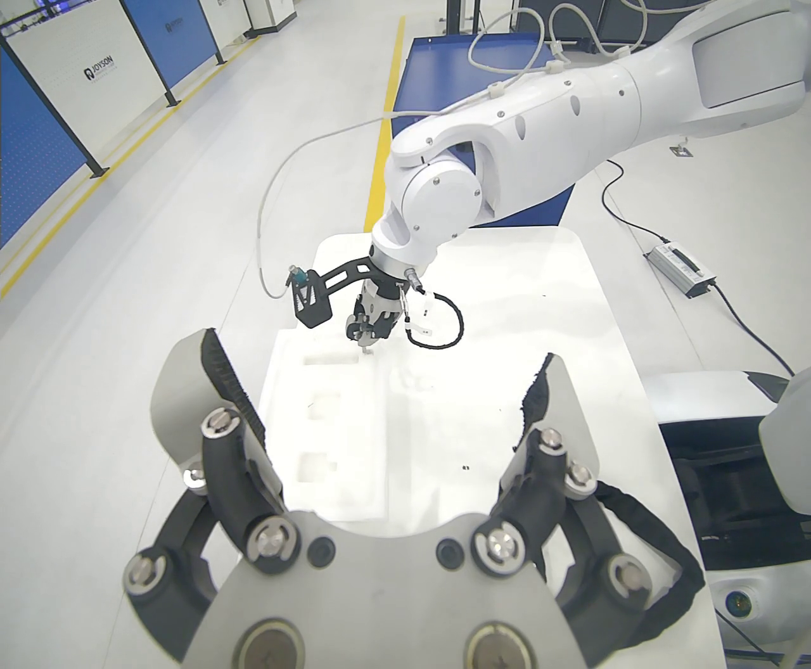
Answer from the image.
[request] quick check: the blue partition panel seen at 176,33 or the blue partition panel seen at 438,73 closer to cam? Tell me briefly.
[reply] The blue partition panel seen at 438,73, it seems.
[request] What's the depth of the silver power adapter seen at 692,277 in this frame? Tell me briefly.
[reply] About 123.1 centimeters from the camera.
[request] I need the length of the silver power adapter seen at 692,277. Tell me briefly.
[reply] About 29.0 centimeters, I think.
